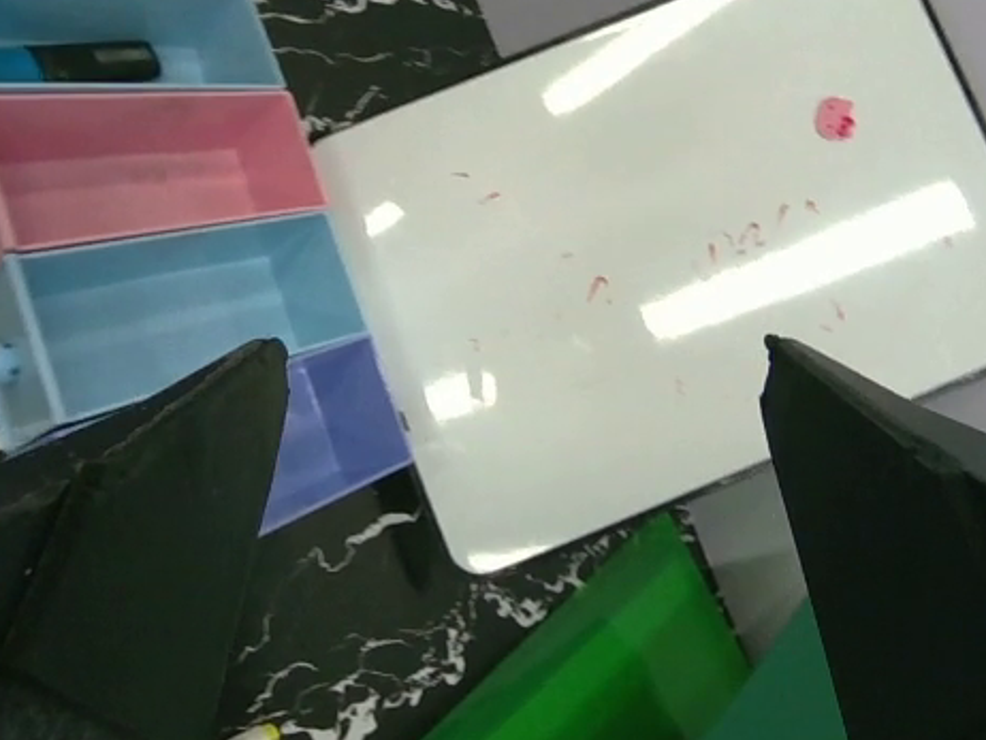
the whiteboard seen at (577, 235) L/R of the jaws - Right
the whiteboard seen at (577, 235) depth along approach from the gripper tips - 26 centimetres
